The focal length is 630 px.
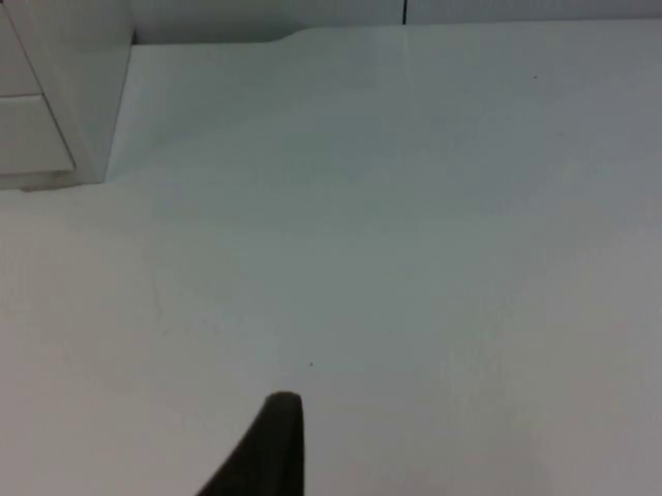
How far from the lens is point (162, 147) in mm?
606

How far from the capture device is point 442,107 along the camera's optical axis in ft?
2.083

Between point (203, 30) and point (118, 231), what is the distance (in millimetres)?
315

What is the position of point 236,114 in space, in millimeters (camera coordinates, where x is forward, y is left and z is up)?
(636, 94, 153)

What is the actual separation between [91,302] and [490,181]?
0.352 meters

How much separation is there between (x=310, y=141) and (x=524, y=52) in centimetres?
27.2

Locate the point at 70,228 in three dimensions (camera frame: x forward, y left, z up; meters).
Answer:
(0.539, 0.220, 0.032)

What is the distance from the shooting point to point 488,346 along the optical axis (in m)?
0.455

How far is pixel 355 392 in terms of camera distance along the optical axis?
434 millimetres

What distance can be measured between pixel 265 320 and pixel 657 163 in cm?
38.3

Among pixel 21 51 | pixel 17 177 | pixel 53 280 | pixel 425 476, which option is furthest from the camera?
pixel 17 177

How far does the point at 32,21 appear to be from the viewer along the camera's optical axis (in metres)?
0.450

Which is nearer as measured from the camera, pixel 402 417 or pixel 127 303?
pixel 402 417

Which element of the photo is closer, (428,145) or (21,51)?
(21,51)

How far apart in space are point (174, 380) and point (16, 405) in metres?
0.106

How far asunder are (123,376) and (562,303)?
0.326m

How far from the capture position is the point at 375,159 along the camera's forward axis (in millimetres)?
588

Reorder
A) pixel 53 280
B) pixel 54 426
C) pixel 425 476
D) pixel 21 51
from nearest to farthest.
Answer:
pixel 425 476
pixel 54 426
pixel 21 51
pixel 53 280

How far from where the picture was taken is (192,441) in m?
0.414

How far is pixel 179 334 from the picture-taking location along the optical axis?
0.468 metres

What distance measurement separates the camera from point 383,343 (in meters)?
0.459

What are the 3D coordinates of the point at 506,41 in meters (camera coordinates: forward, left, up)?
(0.709, -0.197, 0.251)

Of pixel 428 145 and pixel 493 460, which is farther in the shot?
pixel 428 145
